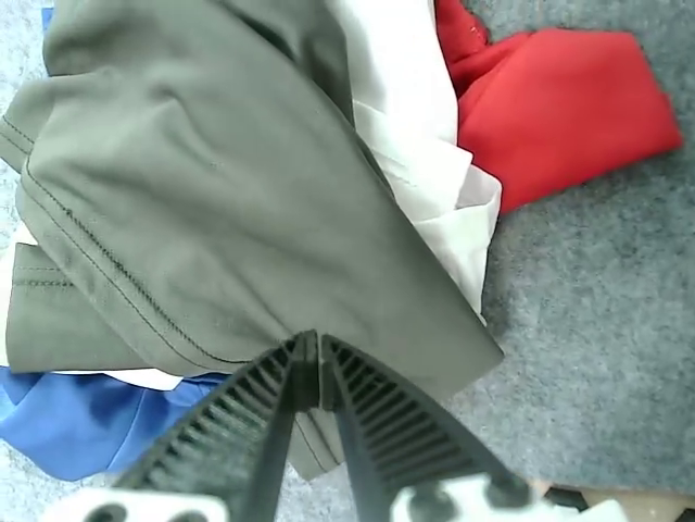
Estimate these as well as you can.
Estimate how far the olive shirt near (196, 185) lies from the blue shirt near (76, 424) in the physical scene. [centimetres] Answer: About 12.7 cm apart.
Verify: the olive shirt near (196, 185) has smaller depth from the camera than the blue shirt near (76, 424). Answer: yep
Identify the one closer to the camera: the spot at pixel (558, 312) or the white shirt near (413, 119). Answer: The white shirt near (413, 119) is closer to the camera.
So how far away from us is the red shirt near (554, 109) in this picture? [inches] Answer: The red shirt near (554, 109) sits about 7.4 in away.
